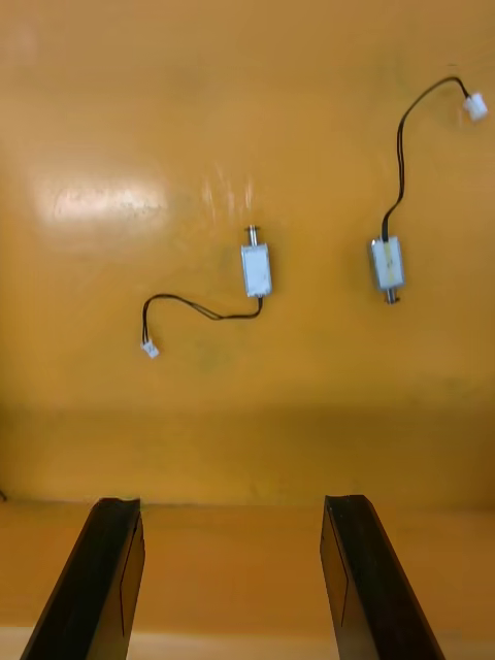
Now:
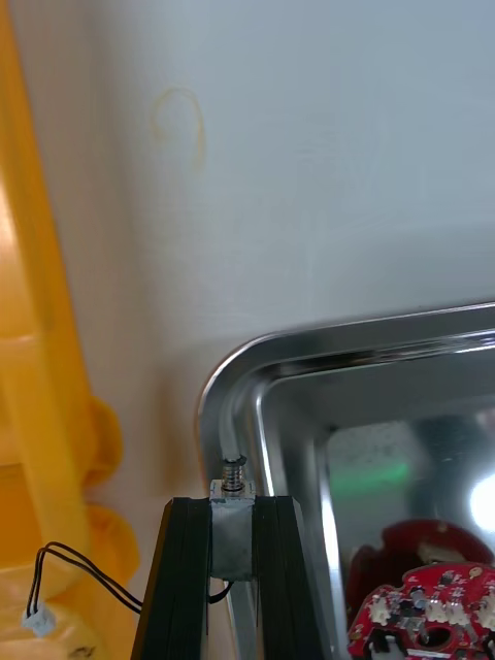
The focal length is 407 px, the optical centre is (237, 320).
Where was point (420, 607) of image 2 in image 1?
out of view
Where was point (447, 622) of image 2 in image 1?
out of view
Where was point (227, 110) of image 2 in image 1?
out of view
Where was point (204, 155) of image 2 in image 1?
out of view
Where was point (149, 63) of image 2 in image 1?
out of view
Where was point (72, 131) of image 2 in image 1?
out of view
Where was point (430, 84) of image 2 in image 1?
out of view
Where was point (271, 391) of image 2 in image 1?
out of view
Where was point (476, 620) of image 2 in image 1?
out of view
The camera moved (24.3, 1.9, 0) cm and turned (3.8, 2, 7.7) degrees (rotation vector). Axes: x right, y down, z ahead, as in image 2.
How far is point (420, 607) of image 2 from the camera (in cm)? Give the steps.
Match in image 1: out of view, so can't triangulate
Estimated depth ≈ 19.6 cm
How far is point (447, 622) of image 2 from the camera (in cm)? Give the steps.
Match in image 1: out of view, so can't triangulate
Estimated depth ≈ 20.0 cm
